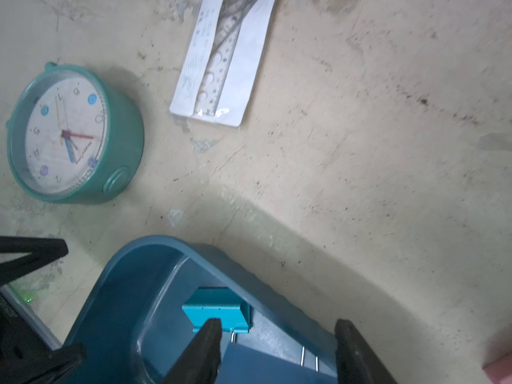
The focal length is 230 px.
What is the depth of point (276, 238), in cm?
20.8
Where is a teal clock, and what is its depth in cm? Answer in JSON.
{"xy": [74, 124], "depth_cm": 21.9}
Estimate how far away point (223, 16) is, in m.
0.228
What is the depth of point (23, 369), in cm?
12.5
